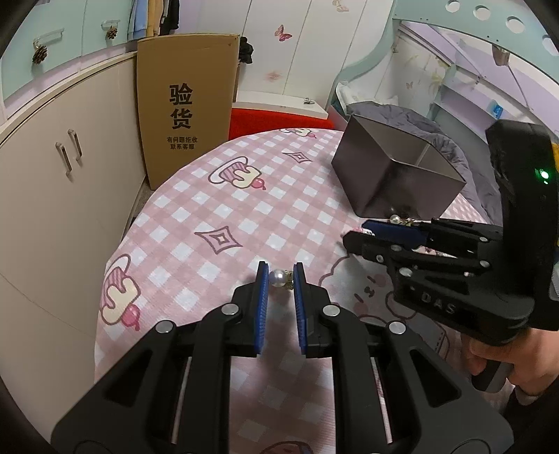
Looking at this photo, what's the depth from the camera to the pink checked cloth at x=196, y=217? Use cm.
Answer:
Roughly 15.7 centimeters from the viewpoint.
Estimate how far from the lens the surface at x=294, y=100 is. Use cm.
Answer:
Approximately 140.3 centimeters.
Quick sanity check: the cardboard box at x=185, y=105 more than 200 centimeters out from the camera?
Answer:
No.
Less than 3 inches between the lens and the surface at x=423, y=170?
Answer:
No.
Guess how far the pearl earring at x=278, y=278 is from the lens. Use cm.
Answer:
Somewhere near 12.6 centimeters.
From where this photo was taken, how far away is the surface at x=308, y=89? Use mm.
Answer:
1472 millimeters.
